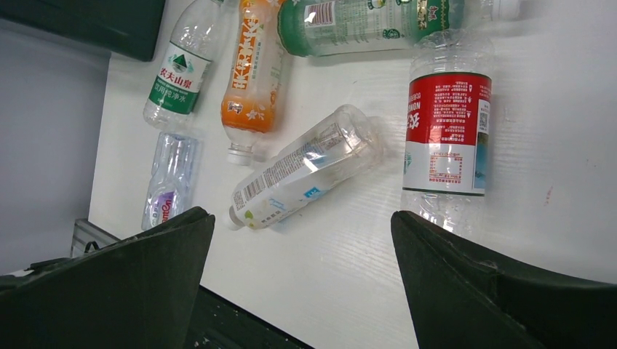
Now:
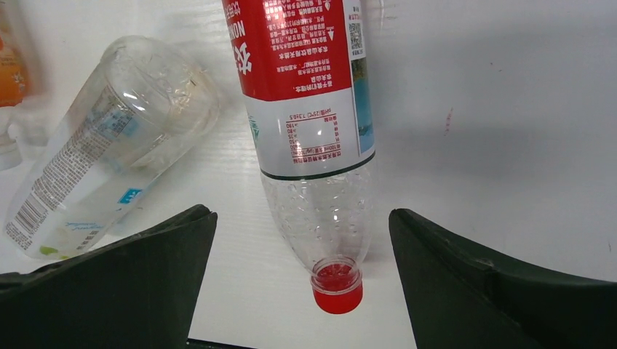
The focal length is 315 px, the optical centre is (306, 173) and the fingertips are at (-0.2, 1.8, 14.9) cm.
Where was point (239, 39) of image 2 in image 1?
[414, 111]
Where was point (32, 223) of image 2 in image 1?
[252, 193]
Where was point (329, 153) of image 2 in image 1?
[453, 179]
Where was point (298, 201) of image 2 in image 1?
[425, 207]
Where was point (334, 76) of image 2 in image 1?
[465, 136]
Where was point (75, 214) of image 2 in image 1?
[278, 193]
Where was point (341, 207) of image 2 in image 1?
[452, 219]
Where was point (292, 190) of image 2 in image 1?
[422, 199]
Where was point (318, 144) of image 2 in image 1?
[447, 172]
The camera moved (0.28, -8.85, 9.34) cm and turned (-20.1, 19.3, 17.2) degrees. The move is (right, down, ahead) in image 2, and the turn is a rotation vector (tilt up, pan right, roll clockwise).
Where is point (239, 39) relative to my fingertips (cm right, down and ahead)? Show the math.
In image 1: (414, 111)
Lens distortion: small
Without the rotation = (414, 111) rotated by (20.1, -19.3, -17.2) degrees = (269, -28)
Disparity in y = -28 − 39 = -67 px
Pixels from centre = -28 − 173 = -201 px
Depth = (focal length × move down − pixels from centre × move ahead) ÷ disparity = (315 × (-8.85) − (-201) × 9.34) ÷ (-67) = (-2787.75 − (-1877.34)) ÷ (-67) = -910.41 ÷ (-67) = 13.6 cm
Right of the camera = (x − centre x) × depth ÷ focal length = (239 − 306) × 13.6 ÷ 315 = -2.9 cm
Down from the camera = (y − centre y) × depth ÷ focal length = (39 − 173) × 13.6 ÷ 315 = -5.8 cm
Offset = (right, down, depth) − fingertips = (-2.9, -5.8, 13.6) − (-0.2, 1.8, 14.9) = (-2.7, -7.6, -1.3) cm
Between the fingers? no
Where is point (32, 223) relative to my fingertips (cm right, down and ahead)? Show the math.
In image 1: (252, 193)
Lens distortion: small
Without the rotation = (252, 193) rotated by (20.1, -19.3, -17.2) degrees = (120, 112)
Disparity in y = 112 − 223 = -111 px
Pixels from centre = 112 − 173 = -61 px
Depth = (focal length × move down − pixels from centre × move ahead) ÷ disparity = (315 × (-8.85) − (-61) × 9.34) ÷ (-111) = (-2787.75 − (-569.74)) ÷ (-111) = -2218.01 ÷ (-111) = 20.0 cm
Right of the camera ≈ -17.6 cm
Down from the camera ≈ 3.3 cm
Offset = (right, down, depth) − fingertips = (-17.6, 3.3, 20.0) − (-0.2, 1.8, 14.9) = (-17.4, 1.5, 5.1) cm
Between the fingers? no
